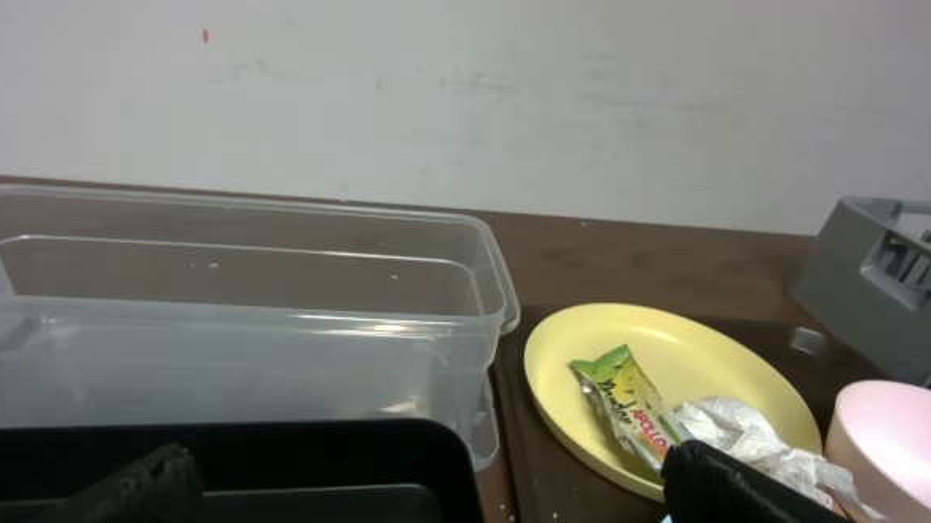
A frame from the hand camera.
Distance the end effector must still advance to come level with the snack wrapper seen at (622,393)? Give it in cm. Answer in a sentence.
The along-axis distance from the fingertips to the snack wrapper seen at (622,393) works out to 19.9 centimetres.
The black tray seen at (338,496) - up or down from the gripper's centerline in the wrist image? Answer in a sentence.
Judging by the wrist camera, the tool tip reaches alignment with the black tray seen at (338,496) by moving down.
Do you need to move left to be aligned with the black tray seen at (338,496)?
yes
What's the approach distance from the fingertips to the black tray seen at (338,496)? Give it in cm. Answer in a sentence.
The along-axis distance from the fingertips to the black tray seen at (338,496) works out to 12.3 centimetres.
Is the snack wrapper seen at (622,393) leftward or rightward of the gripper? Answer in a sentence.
In the photo, the snack wrapper seen at (622,393) is found to the right of the gripper.
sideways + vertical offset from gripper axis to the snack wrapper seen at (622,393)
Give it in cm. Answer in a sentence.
To line the gripper up with the snack wrapper seen at (622,393) in its own frame, it should move 12.4 centimetres right and 13.5 centimetres down.
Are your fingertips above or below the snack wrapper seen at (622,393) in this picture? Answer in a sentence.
In the picture, the fingertips are below the snack wrapper seen at (622,393).
